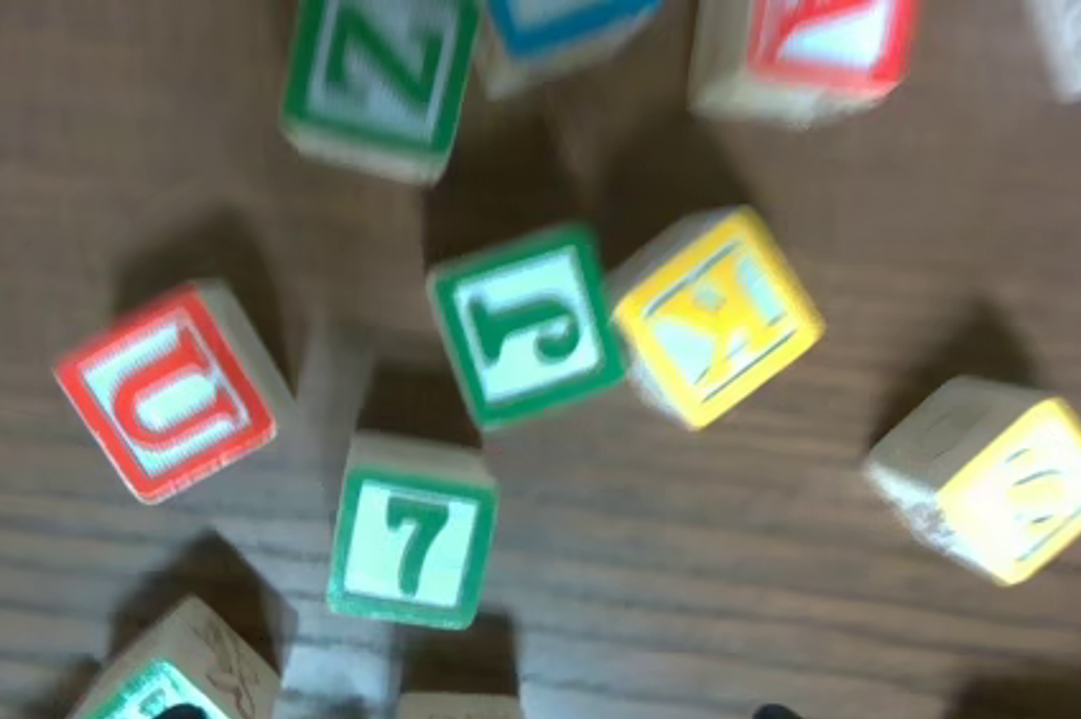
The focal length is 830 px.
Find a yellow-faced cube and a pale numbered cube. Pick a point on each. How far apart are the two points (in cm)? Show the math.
Yellow-faced cube: at (720, 322), depth ≈ 15.6 cm
Pale numbered cube: at (531, 342), depth ≈ 15.4 cm
Offset across the image ≈ 3.6 cm
Depth offset = 15.6 - 15.4 = 0.2 cm
Straight-line distance = √(offset across the image² + depth offset²) = √(3.6² + 0.2²) = 3.6 cm
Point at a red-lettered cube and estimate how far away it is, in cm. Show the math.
Position in the image: (174, 383)
Edges: (132, 317), (222, 465)
Size in pixels = √((222 - 132)² + (465 - 317)²) = 173 px
True size ≈ 3.1 cm
Depth = focal length · true size / size in pixels = 830 · 3.1 / 173 = 14.9 cm
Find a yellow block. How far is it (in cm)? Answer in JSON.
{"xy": [1036, 485], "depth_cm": 17.0}
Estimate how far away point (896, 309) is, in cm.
19.0
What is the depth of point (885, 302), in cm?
18.9
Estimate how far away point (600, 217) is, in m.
0.179
